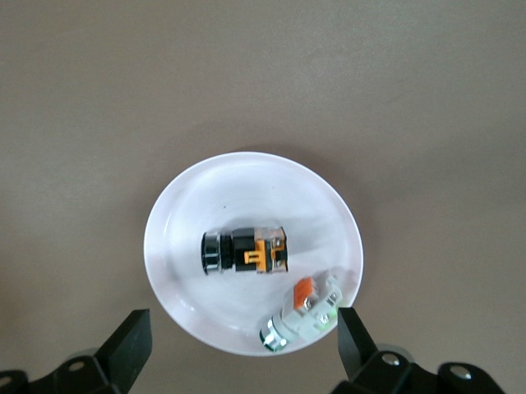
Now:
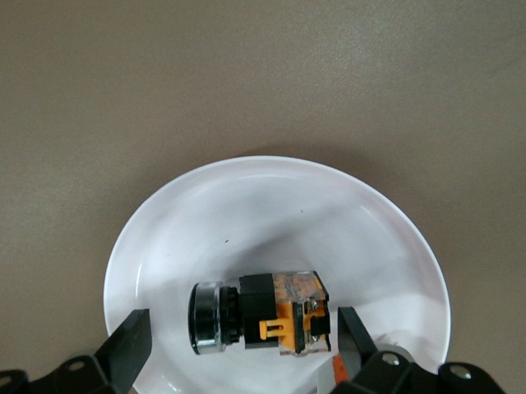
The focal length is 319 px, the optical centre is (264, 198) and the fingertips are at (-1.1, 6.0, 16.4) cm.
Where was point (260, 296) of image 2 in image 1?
[245, 239]
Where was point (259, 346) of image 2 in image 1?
[244, 269]
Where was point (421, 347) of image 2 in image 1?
[349, 277]
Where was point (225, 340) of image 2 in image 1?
[224, 266]
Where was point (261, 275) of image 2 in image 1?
[247, 228]
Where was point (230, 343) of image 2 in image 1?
[227, 268]
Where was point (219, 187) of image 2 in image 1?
[218, 172]
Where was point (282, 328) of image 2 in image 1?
[258, 257]
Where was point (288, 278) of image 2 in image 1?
[264, 230]
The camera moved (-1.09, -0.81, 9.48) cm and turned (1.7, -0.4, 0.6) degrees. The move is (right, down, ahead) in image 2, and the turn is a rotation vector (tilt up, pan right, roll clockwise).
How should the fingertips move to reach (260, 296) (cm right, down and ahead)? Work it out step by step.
Match in image 1: (245, 239)
Lens distortion: small
Corrected for the turn = (245, 239) rotated by (-1.7, 0.4, -0.6) degrees = (248, 249)
Shift in y = 249 - 296 = -47 px
Pixels from centre = 249 - 198 = 51 px
Depth = (focal length × move down - pixels from centre × move ahead) / shift = (319 × (-0.81) - 51 × 9.48) / (-47) = (-258.39 - 483.48) / (-47) = -741.87 / (-47) = 15.8 cm
Right of the camera = (x - centre x) × depth / focal length = (260 - 264) × 15.8 / 319 = -0.2 cm
Down from the camera = (y - centre y) × depth / focal length = (296 - 198) × 15.8 / 319 = 4.9 cm
From the fingertips = (right, down, depth) - fingertips = (-0.2, 4.9, 15.8) - (-1.1, 6.0, 16.4) = (0.9, -1.1, -0.6) cm
Between the fingers? maybe
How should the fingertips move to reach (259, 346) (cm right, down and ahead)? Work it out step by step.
Match in image 1: (244, 269)
Lens distortion: small
Corrected for the turn = (244, 269) rotated by (-1.7, 0.4, -0.6) degrees = (247, 279)
Shift in y = 279 - 346 = -67 px
Pixels from centre = 279 - 198 = 81 px
Depth = (focal length × move down - pixels from centre × move ahead) / shift = (319 × (-0.81) - 81 × 9.48) / (-67) = (-258.39 - 767.88) / (-67) = -1026.27 / (-67) = 15.3 cm
Right of the camera = (x - centre x) × depth / focal length = (259 - 264) × 15.3 / 319 = -0.2 cm
Down from the camera = (y - centre y) × depth / focal length = (346 - 198) × 15.3 / 319 = 7.1 cm
From the fingertips = (right, down, depth) - fingertips = (-0.2, 7.1, 15.3) - (-1.1, 6.0, 16.4) = (0.9, 1.1, -1.1) cm
Between the fingers? maybe
